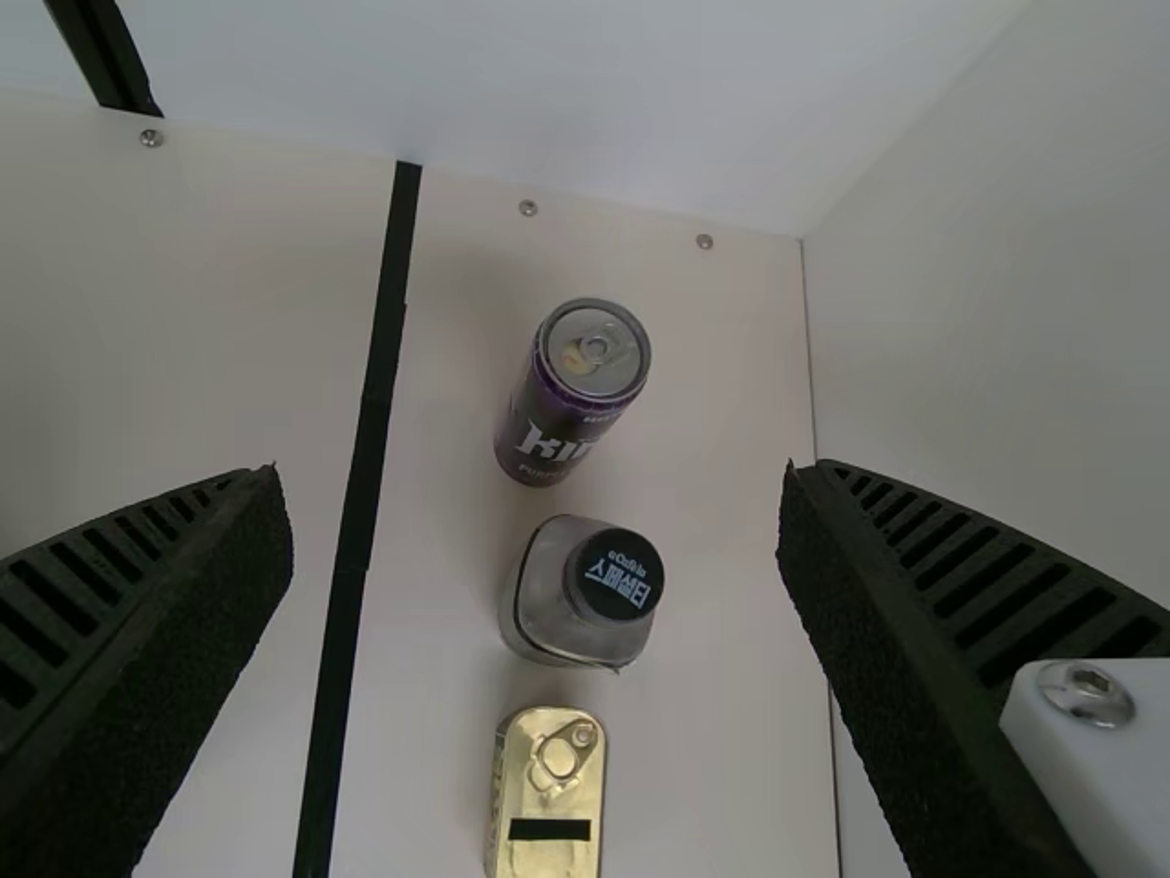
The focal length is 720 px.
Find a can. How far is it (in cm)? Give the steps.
Location: (571, 394)
Endpoints: (524, 376), (623, 414)
Apparent span = sqrt((623 - 524)^2 + (414 - 376)^2) = 106 px
Actual span ≈ 5.1 cm
Distance from the camera = focal length * actual span / apparent span = 720 * 5.1 / 106 = 34.6 cm
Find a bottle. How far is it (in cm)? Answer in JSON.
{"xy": [582, 595], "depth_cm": 28.7}
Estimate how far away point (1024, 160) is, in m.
0.374
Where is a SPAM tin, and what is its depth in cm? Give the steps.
Location: (547, 796)
Endpoints: (491, 790), (603, 796)
Apparent span = sqrt((603 - 491)^2 + (796 - 790)^2) = 112 px
Actual span ≈ 5.9 cm
Distance from the camera = focal length * actual span / apparent span = 720 * 5.9 / 112 = 37.9 cm
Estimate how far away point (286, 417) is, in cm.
44.2
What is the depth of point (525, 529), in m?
0.457
